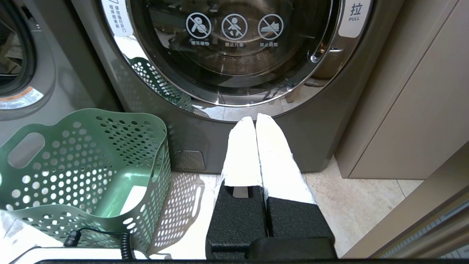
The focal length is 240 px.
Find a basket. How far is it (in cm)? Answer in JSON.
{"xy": [110, 146], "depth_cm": 79.3}
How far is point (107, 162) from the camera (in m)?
0.815
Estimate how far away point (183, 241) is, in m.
0.728
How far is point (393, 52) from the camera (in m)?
0.557
